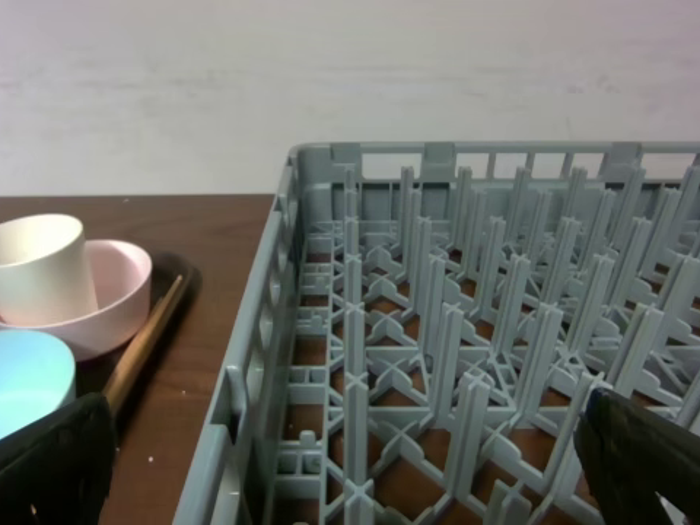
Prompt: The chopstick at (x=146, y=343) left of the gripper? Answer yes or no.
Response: Yes.

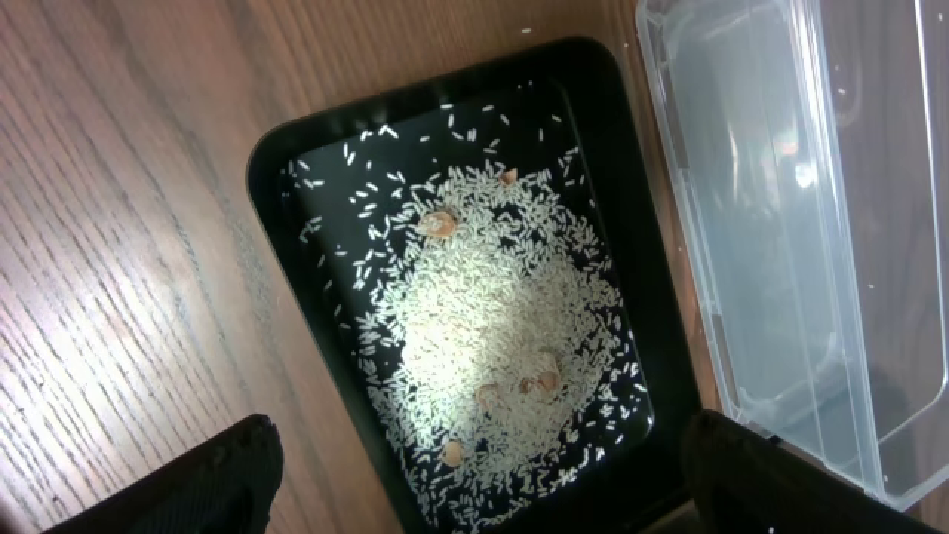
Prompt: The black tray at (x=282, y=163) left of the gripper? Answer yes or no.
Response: Yes.

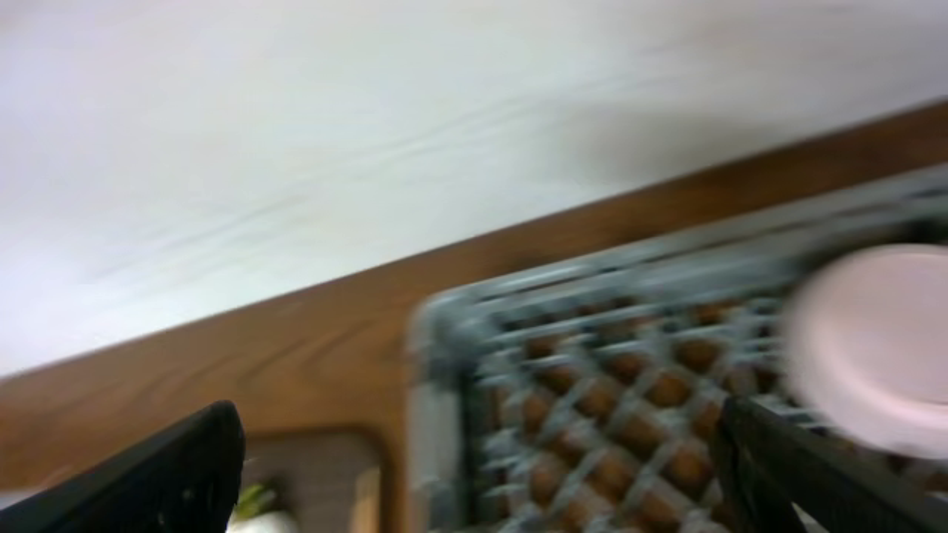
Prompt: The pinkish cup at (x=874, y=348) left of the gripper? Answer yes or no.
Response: No.

